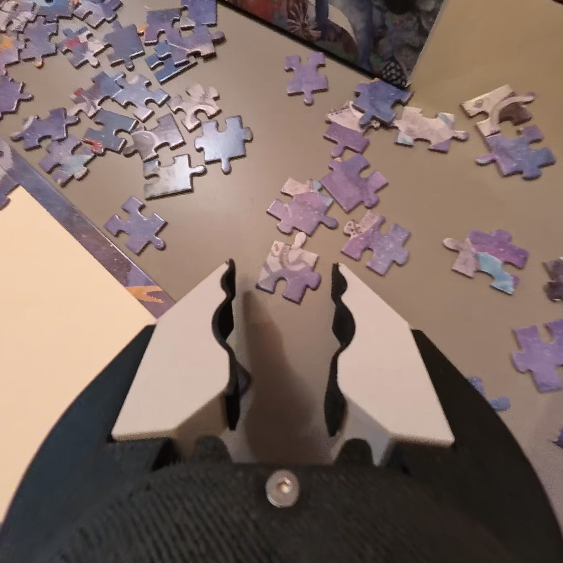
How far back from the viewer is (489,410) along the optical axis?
65 millimetres

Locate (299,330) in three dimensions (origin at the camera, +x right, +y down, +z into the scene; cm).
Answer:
(1.0, 2.7, 15.5)

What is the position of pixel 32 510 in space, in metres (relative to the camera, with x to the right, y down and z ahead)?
(-0.044, 0.040, 0.050)

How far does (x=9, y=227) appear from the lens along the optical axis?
7.52 inches

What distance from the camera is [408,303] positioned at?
153mm

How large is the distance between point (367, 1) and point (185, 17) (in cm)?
13.8

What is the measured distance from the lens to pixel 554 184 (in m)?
0.162

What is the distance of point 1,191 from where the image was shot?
0.652 feet

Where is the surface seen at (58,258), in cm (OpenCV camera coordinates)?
(-13.8, -1.4, 18.1)

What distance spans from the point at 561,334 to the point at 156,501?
7.33 inches

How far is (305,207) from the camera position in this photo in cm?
17.4

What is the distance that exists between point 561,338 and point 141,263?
0.230 meters

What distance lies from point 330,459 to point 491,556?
0.107 m

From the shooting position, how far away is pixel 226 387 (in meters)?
0.071

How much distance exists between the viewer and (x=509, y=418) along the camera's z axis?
0.439 ft

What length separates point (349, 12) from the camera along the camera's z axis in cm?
17.8

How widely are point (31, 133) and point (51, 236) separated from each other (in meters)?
0.085

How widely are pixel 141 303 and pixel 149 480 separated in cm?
13.3
